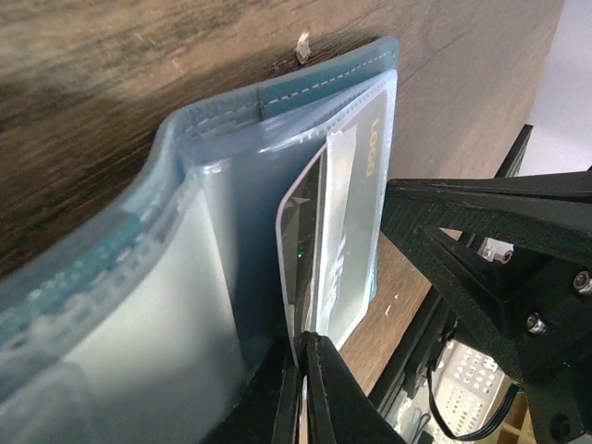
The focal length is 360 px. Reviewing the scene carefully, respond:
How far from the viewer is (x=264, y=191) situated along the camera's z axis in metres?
0.06

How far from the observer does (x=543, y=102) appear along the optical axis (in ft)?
1.60

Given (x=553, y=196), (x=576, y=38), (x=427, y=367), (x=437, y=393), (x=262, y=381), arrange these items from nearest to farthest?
(x=262, y=381) → (x=553, y=196) → (x=427, y=367) → (x=576, y=38) → (x=437, y=393)

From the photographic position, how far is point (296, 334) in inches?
3.45

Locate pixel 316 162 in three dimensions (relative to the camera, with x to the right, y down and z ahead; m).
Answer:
(0.003, -0.012, 0.068)

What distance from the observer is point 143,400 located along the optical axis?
0.06m

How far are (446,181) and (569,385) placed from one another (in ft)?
0.24

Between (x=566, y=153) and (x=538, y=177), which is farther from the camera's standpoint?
(x=566, y=153)

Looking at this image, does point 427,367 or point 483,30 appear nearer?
point 483,30

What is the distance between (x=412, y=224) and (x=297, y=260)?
0.06 meters

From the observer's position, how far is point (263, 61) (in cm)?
6.9

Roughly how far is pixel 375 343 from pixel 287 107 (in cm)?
17.3

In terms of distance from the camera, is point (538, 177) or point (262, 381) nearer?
point (262, 381)

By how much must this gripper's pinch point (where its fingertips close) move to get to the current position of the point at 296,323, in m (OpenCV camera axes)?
(-0.001, -0.011, -0.008)

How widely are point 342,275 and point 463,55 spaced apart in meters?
0.13

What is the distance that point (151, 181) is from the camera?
0.05 metres

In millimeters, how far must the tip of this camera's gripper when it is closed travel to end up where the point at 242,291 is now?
32

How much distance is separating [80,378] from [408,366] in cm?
30.6

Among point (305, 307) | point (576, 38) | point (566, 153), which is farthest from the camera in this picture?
point (566, 153)

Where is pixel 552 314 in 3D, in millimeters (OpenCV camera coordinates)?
(79, 28, 111)

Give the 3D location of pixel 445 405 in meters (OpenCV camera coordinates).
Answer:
(0.263, 0.326, 0.648)

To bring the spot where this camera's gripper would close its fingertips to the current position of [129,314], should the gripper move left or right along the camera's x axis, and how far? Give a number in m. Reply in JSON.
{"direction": "left", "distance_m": 0.026}

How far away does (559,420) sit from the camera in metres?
0.11

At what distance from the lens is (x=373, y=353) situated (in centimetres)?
21.6

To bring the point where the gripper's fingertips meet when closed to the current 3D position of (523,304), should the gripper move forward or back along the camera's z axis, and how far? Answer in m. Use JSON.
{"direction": "forward", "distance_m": 0.029}

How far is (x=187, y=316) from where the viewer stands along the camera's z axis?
63 mm

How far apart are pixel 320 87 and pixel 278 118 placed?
1.6 centimetres
